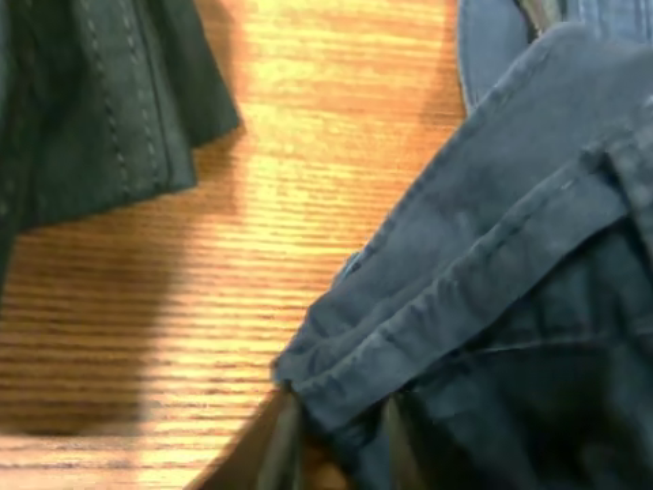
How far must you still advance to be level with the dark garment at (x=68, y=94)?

0.9 cm

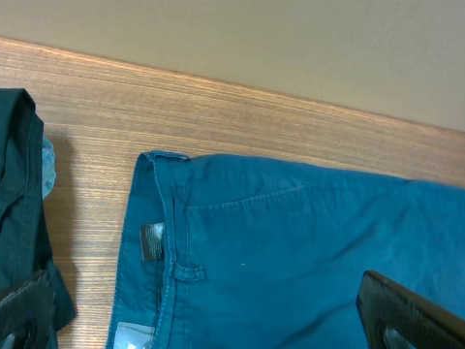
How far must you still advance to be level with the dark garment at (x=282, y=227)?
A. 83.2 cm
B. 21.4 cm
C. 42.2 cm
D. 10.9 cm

B

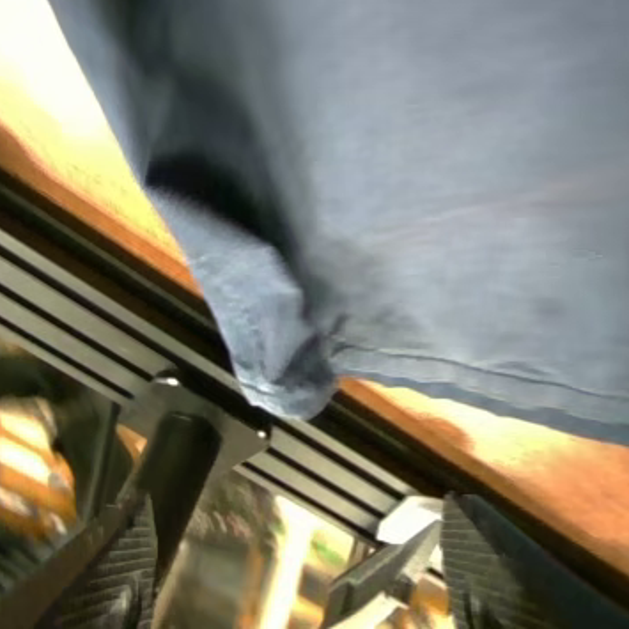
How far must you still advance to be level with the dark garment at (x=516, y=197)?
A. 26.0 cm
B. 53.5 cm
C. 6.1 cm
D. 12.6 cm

C

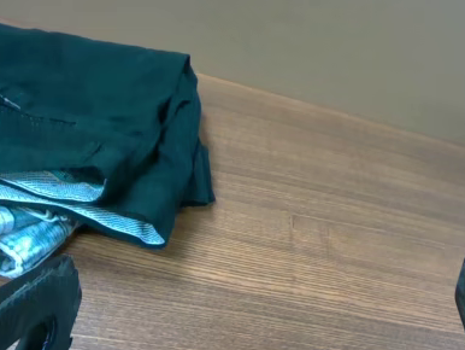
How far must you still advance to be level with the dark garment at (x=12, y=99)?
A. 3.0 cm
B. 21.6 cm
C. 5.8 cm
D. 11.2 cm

B

